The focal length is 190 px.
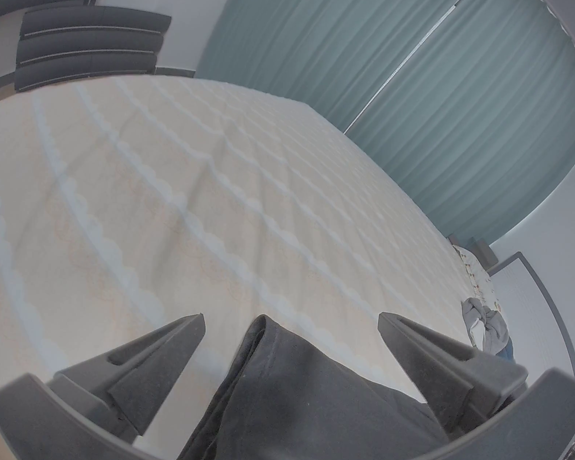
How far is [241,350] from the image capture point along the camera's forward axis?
125 millimetres

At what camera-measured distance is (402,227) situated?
1.835 feet

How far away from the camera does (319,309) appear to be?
0.189 m

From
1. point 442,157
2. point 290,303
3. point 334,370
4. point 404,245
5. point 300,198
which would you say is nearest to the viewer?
point 334,370

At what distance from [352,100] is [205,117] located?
53.62 inches

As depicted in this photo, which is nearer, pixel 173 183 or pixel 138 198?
pixel 138 198

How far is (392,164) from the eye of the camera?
1.331 m

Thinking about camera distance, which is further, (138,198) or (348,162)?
(348,162)

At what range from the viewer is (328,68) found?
3.767 feet

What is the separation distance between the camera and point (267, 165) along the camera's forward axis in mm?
305

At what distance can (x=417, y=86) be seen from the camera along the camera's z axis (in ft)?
3.169

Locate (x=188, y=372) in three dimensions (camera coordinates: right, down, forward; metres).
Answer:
(-0.064, 0.092, 0.096)

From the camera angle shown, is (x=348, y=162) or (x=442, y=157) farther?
(x=442, y=157)

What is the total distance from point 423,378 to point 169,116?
0.384 meters

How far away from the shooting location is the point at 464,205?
1.230 meters

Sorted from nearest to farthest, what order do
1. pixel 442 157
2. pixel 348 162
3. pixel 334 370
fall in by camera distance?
pixel 334 370 < pixel 348 162 < pixel 442 157

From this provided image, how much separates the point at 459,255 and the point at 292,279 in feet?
5.085

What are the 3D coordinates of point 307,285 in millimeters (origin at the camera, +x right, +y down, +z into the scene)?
(21, 60, 200)

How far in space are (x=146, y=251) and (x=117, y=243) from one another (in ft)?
0.079

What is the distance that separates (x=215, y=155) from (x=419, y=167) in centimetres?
156.6

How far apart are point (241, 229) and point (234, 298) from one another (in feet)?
0.242

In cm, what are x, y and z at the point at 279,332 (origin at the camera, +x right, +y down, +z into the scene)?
(-0.6, 8.3, 14.2)

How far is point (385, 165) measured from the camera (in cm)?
135.9
